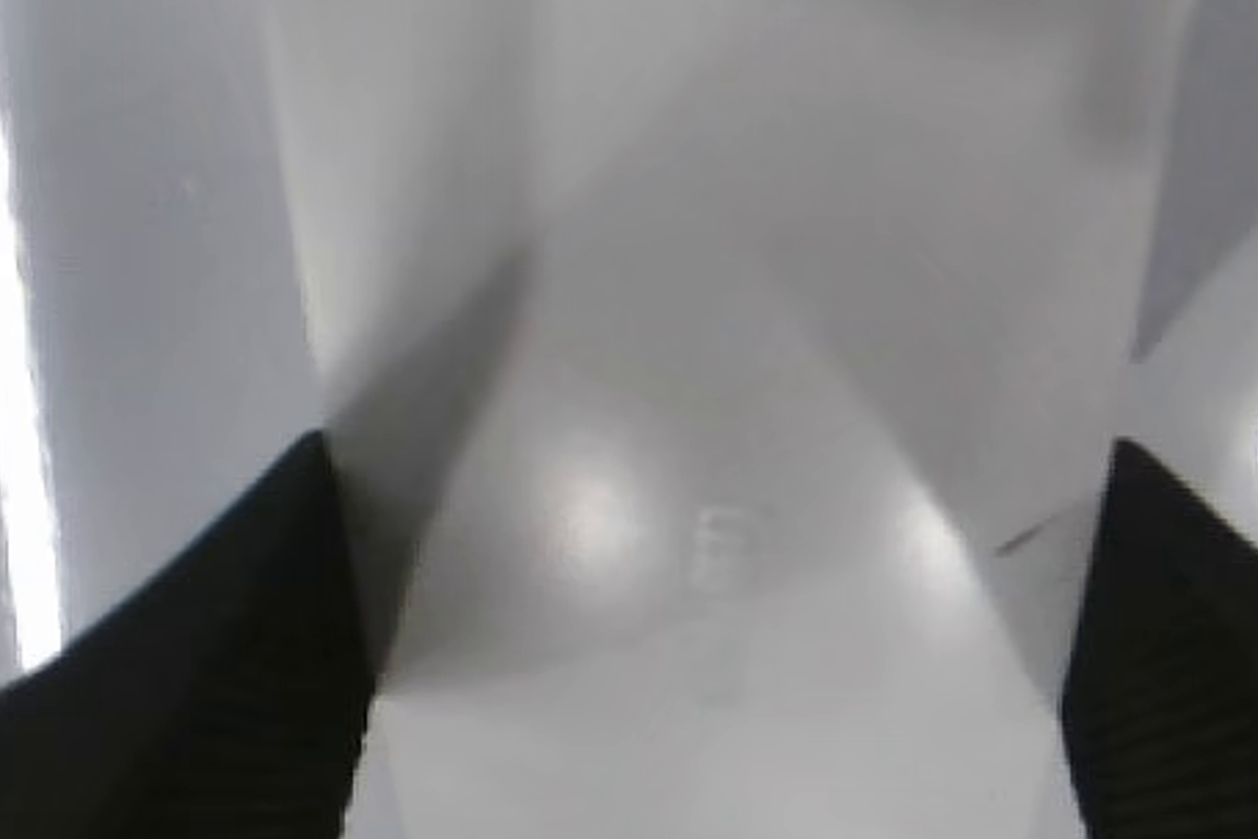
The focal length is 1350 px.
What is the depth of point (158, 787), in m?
0.071
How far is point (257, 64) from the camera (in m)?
0.122
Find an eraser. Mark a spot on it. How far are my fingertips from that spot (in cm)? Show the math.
Where the fingertips would meet: pixel (713, 509), depth ≈ 12.1 cm
Eraser: pixel (721, 166), depth ≈ 9.4 cm
Forward = object depth − fingertip depth = 9.4 − 12.1 = -2.7 cm
Right of the fingertips ≈ 0.1 cm
Down from the fingertips ≈ -3.0 cm
Straight-line distance = √(forward² + right² + down²) = √((-2.7)² + 0.1² + (-3.0)²) = 4.0 cm
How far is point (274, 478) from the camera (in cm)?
10.4
